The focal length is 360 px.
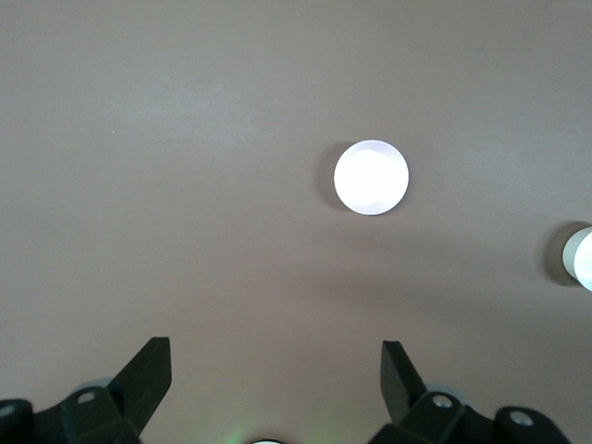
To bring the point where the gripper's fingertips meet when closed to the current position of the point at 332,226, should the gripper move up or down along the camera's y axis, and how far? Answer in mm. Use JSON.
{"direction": "up", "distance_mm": 62}

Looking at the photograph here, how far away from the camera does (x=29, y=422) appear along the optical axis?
0.333 feet

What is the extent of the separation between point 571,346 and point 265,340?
0.561 m

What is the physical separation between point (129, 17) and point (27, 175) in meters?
0.334

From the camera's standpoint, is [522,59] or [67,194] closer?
[522,59]

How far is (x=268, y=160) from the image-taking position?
2.051 ft

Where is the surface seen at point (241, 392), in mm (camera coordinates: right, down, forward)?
(-110, 322, 689)

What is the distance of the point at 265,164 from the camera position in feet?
2.054

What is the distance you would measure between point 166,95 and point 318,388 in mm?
601

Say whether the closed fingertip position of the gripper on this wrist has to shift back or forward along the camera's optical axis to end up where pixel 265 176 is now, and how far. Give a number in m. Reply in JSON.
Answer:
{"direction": "forward", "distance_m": 0.465}

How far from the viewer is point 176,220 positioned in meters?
0.644

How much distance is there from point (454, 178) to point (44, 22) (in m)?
0.746

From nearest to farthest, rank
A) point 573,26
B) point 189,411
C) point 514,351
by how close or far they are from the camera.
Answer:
1. point 573,26
2. point 514,351
3. point 189,411

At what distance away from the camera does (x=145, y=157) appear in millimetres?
630

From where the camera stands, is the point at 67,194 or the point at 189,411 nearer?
the point at 67,194

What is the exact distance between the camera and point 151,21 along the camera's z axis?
0.596 m

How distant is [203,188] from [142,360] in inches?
20.83

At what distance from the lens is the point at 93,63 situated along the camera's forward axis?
608 millimetres

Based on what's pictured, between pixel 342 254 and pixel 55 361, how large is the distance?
1.940 ft

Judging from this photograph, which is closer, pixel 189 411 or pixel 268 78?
pixel 268 78

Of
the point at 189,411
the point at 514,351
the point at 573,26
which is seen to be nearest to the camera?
the point at 573,26

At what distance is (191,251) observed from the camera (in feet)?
2.137

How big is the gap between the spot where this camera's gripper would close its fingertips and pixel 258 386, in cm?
58.0

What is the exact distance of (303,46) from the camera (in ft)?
1.955

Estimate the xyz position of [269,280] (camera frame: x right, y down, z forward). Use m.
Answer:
(-0.053, 0.100, 0.655)

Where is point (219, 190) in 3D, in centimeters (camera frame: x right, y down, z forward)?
(-14.0, -6.3, 63.4)

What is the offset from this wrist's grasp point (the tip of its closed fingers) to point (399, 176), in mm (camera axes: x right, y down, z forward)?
(177, -145, 431)
